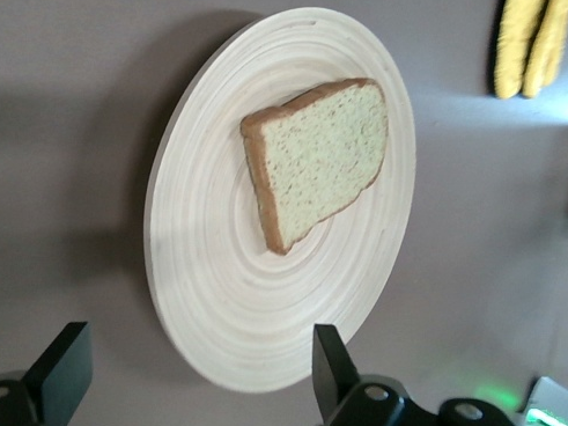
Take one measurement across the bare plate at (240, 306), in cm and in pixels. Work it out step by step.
True span ≈ 28.9 cm
Edges: (217, 383), (340, 14)
Span in pixels = √((340 − 217)² + (383 − 14)²) = 389 px
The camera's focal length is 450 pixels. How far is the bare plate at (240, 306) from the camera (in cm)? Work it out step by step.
Depth = focal length × true span / span in pixels = 450 × 28.9 / 389 = 33.4 cm
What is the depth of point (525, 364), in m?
1.041
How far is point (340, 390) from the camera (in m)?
0.117
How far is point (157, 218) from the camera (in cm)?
27.1
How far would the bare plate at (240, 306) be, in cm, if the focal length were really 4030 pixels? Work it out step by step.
Depth = focal length × true span / span in pixels = 4030 × 28.9 / 389 = 299.4 cm
